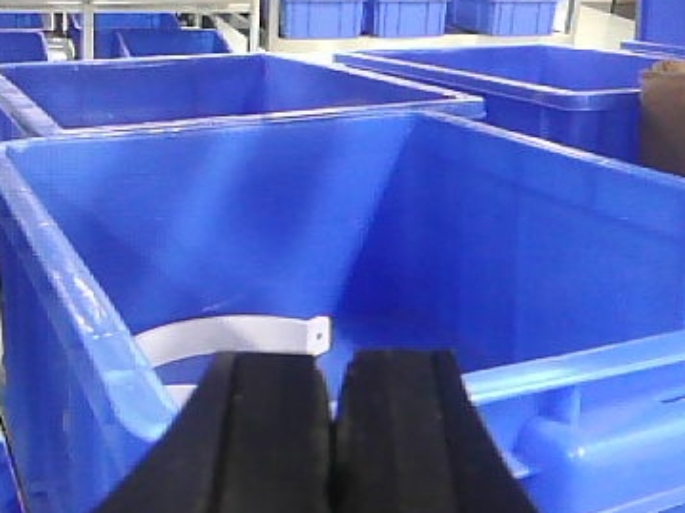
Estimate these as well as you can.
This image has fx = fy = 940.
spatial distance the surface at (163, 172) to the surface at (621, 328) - 30.4 centimetres
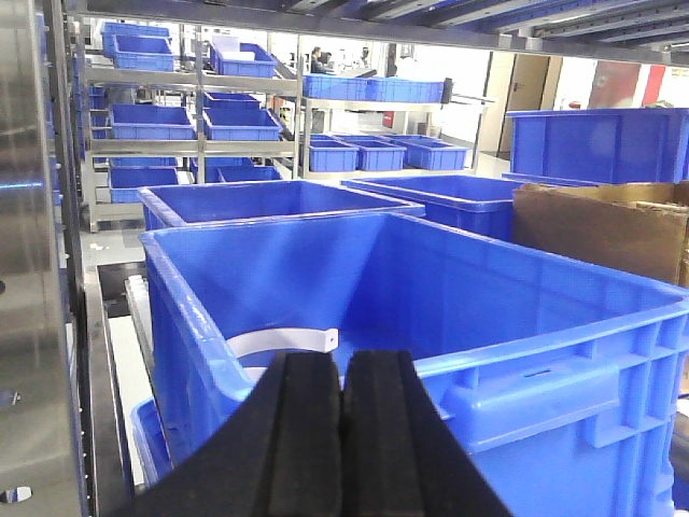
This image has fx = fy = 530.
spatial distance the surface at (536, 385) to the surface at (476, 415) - 4.2 centimetres
